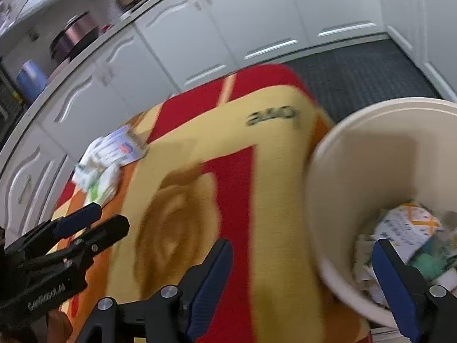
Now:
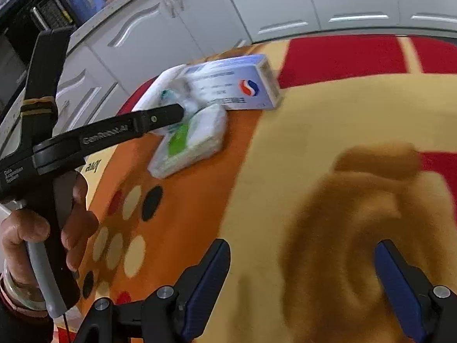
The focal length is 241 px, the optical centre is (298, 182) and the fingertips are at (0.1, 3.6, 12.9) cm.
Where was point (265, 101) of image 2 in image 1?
[137, 154]
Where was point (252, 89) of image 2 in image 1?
[129, 148]
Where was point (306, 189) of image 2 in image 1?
[146, 205]
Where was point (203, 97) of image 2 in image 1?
[108, 161]
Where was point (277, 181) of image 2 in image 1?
[136, 203]
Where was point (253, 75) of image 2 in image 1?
[125, 140]
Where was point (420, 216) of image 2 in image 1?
[196, 203]
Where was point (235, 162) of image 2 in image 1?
[120, 200]
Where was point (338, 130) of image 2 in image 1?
[168, 162]
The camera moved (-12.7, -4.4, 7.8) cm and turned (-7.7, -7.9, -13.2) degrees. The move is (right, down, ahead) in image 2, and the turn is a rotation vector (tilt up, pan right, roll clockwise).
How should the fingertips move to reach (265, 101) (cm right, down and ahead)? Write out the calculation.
In image 1: (137, 154)
Lens distortion: too large to triangulate
Estimated depth ≈ 19.6 cm
Right of the camera ≈ -2.8 cm
Down from the camera ≈ -6.8 cm
From the fingertips = (right, down, depth) - fingertips = (-2.8, -6.8, 19.6) - (0.1, 3.6, 12.9) = (-2.9, -10.4, 6.7) cm
Would closing now pinch that exact spot? no
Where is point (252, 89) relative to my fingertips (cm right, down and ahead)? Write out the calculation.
In image 1: (129, 148)
Lens distortion: too large to triangulate
Estimated depth ≈ 18.9 cm
Right of the camera ≈ -3.8 cm
Down from the camera ≈ -7.8 cm
From the fingertips = (right, down, depth) - fingertips = (-3.8, -7.8, 18.9) - (0.1, 3.6, 12.9) = (-3.9, -11.4, 6.0) cm
Would closing now pinch that exact spot? no
